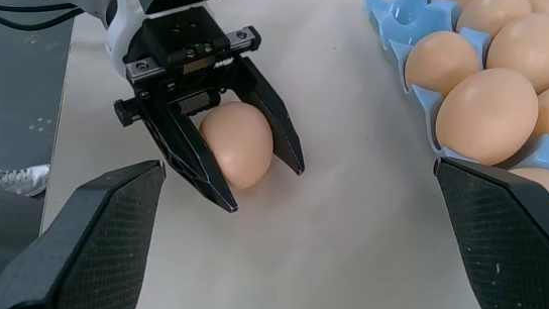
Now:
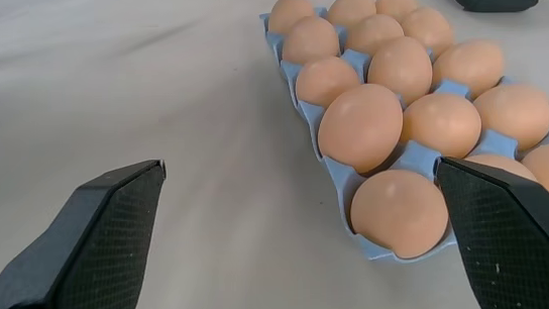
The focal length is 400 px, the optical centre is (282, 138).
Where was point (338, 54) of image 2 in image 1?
[453, 33]
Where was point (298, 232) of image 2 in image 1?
[409, 226]
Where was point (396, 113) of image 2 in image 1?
[530, 102]
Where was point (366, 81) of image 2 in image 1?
[486, 64]
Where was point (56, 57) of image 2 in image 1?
hidden
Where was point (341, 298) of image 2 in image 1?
[460, 302]
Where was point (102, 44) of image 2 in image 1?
hidden
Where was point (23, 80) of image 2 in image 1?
hidden
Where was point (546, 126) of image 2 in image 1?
out of view
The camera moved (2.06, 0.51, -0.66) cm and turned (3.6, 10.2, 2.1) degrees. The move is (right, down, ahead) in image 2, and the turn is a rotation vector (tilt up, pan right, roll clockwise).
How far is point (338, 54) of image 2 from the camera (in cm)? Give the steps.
Same point in image 1: (453, 33)
Lens distortion: small
Without the rotation = (453, 33) rotated by (-3.6, -10.2, -2.1) degrees = (369, 60)
Shift in x = 369 - 338 = 31 px
Pixels from centre = 369 - 282 = 87 px
Depth = (focal length * move right - pixels from centre * move ahead) / shift = (400 * 2.06 - 87 * (-0.66)) / 31 = (824 - (-57.42)) / 31 = 881.42 / 31 = 28.4 cm
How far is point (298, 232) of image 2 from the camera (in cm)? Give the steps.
Same point in image 1: (409, 226)
Lens distortion: small
Without the rotation = (409, 226) rotated by (-3.6, -10.2, -2.1) degrees = (339, 245)
Shift in x = 339 - 298 = 41 px
Pixels from centre = 339 - 282 = 57 px
Depth = (focal length * move right - pixels from centre * move ahead) / shift = (400 * 2.06 - 57 * (-0.66)) / 41 = (824 - (-37.62)) / 41 = 861.62 / 41 = 21.0 cm
